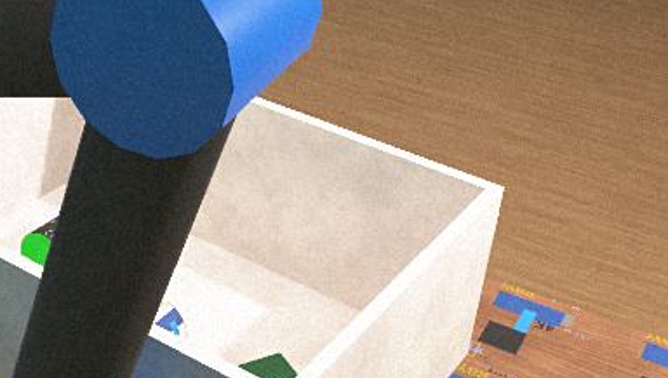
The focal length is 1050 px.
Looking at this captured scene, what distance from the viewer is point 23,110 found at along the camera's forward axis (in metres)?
1.283

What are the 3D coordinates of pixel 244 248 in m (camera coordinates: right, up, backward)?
(-0.110, -0.073, -1.294)

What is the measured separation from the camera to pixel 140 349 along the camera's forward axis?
70.8 centimetres

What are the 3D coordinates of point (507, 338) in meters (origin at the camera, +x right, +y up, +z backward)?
(0.197, -0.172, -1.227)

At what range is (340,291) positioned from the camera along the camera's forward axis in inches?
48.82

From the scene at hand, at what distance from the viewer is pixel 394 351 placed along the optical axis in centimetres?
95.5

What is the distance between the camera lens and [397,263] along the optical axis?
1.177 m

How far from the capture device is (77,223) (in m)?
0.617

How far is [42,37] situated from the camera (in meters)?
0.548

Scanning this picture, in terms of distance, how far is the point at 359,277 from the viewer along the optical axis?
47.85 inches

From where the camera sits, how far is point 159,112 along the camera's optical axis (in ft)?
1.743
